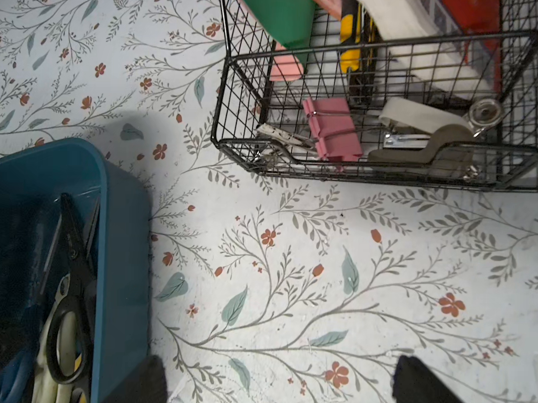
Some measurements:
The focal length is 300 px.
How far must the jaws travel forward to reach the level of the pink binder clip?
=> Approx. 16.3 cm.
What's the left-right and up-down distance between where the gripper is pointing and the pink binder clip?
=> 3.4 cm right and 3.2 cm up.
